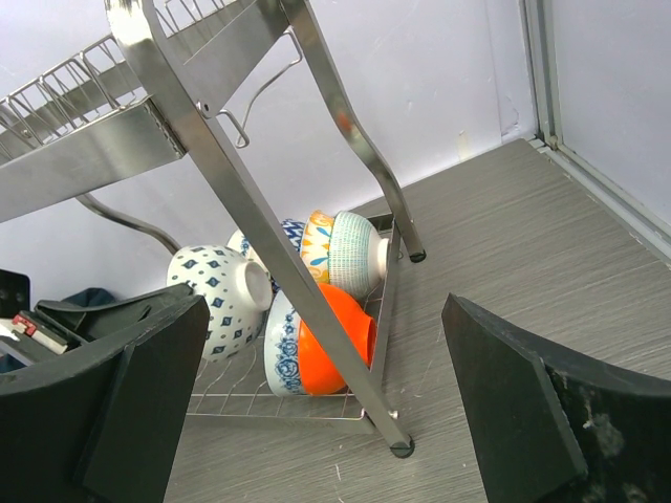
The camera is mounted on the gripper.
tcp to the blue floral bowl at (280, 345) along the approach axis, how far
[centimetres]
Around 9.9 cm forward.

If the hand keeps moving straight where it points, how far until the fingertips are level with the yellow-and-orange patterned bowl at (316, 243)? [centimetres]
Around 22.4 cm forward.

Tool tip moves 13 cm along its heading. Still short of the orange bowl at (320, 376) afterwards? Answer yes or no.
no

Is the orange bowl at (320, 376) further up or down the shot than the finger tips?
In the shot, the orange bowl at (320, 376) appears further down.

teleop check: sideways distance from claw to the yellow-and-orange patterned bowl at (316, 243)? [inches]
From here, 0.5 in to the left.

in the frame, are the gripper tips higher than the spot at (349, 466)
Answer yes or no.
Yes.

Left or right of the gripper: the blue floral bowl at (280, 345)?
I'm going with left.

